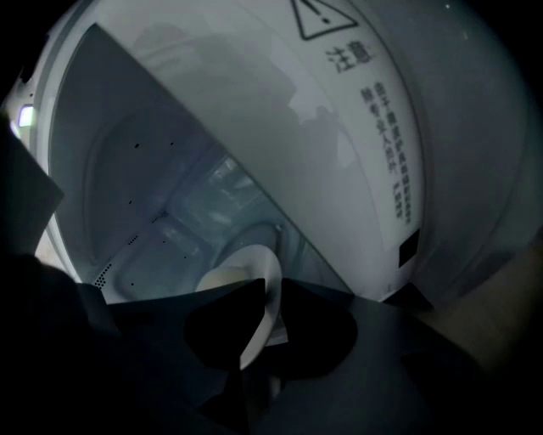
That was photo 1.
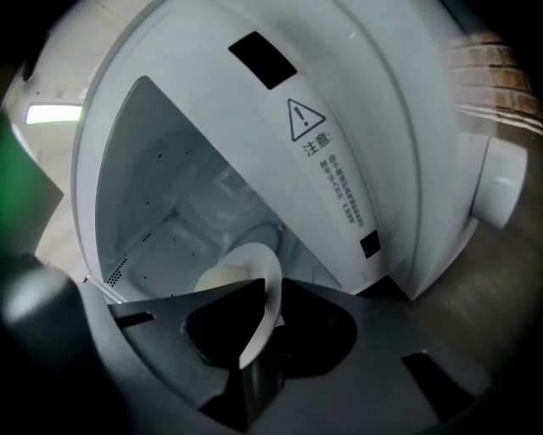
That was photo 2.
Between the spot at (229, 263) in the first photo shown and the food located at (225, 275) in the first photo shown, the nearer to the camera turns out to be the food located at (225, 275) in the first photo shown.
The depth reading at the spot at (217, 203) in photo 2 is 33 cm.
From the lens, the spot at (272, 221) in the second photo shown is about 25 cm away.
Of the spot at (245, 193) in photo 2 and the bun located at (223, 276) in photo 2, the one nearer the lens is the bun located at (223, 276) in photo 2.
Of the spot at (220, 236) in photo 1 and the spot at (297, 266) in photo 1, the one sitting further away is the spot at (220, 236) in photo 1.
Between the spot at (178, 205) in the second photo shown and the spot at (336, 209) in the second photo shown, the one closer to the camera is the spot at (336, 209) in the second photo shown.
